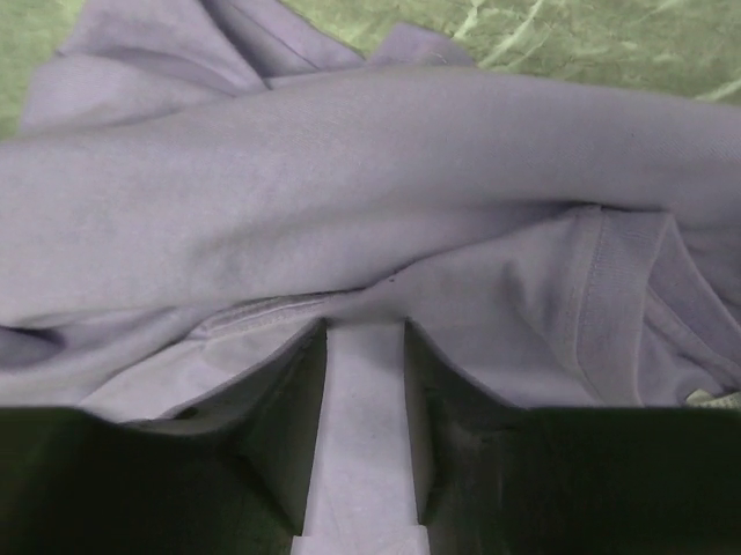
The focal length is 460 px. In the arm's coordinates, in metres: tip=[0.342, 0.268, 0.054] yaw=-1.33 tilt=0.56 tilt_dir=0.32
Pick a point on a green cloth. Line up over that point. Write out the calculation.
Green cloth: at (677, 46)
Going straight down, the gripper lands at: (365, 325)
Offset right in the picture ≈ 0.105 m
Offset up in the picture ≈ 0.089 m
Picture right, in the arm's axes = (cos(yaw), sin(yaw)) = (cos(-1.33), sin(-1.33)) = (0.238, -0.971)
Picture up, in the arm's axes = (-sin(yaw), cos(yaw)) = (0.971, 0.238)
Move = offset right × picture right + offset up × picture up = 0.105 × (0.238, -0.971) + 0.089 × (0.971, 0.238) = (0.111, -0.081) m
Target = tip + move = (0.342, 0.268) + (0.111, -0.081) = (0.453, 0.187) m
Length of the move = √(0.111² + (-0.081)²) = 0.137 m
Lined up to begin with (within 0.02 m)? 0.137 ≥ 0.02, so no
